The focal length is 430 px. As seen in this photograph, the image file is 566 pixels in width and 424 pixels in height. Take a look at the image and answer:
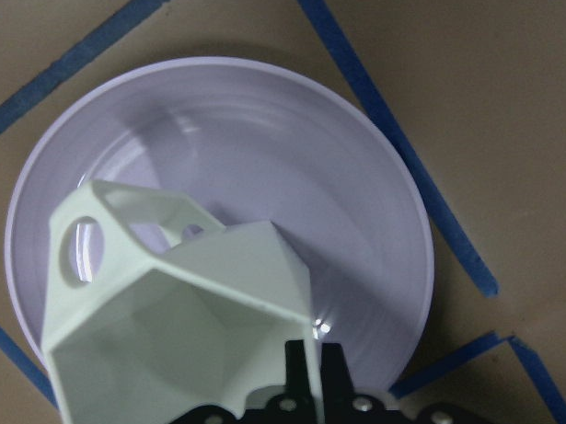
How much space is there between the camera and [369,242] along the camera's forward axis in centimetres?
21.1

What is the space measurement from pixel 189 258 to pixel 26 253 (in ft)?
0.381

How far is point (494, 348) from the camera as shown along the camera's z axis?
0.766 feet

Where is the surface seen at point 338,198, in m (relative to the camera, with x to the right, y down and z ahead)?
(0.027, -0.007, 0.207)

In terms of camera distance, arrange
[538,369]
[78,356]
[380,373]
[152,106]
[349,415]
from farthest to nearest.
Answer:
[538,369], [380,373], [152,106], [78,356], [349,415]

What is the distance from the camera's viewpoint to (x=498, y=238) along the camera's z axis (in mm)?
217

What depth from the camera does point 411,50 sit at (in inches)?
7.63

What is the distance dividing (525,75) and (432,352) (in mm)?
150

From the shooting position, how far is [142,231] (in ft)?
0.708

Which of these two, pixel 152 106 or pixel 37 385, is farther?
pixel 37 385

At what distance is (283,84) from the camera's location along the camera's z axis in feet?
0.588

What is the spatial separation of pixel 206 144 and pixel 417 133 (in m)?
0.101

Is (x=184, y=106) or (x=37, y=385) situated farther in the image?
(x=37, y=385)

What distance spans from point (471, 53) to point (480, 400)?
0.619 ft

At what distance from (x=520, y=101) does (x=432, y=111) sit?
4.2cm

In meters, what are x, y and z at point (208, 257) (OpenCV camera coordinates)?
(-0.025, 0.015, 0.141)

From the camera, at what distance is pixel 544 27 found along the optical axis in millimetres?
190

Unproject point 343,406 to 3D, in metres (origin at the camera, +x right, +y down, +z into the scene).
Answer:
(0.016, 0.052, 0.114)

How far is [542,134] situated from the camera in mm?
203

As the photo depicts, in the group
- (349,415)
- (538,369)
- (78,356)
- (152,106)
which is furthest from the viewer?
(538,369)

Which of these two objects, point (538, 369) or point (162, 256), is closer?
point (162, 256)

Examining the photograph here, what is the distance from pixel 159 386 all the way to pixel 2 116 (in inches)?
5.87

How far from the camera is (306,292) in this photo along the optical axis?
0.152m
